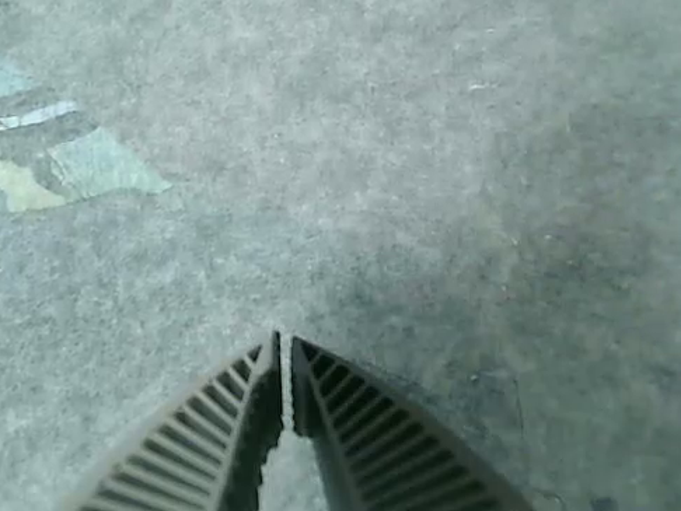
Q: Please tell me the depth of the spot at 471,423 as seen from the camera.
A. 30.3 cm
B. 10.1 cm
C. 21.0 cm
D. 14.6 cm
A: D
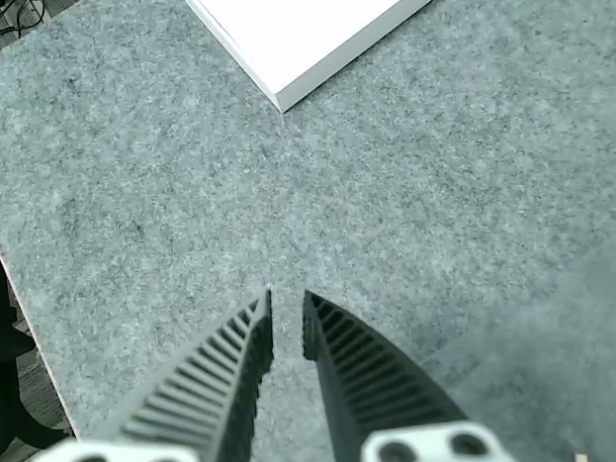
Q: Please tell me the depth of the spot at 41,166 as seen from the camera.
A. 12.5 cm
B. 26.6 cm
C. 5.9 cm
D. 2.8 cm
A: B
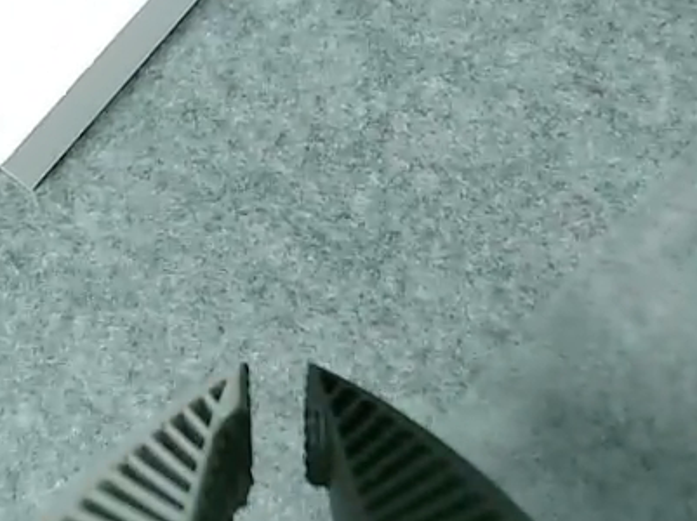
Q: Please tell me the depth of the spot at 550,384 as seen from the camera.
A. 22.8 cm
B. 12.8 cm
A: A
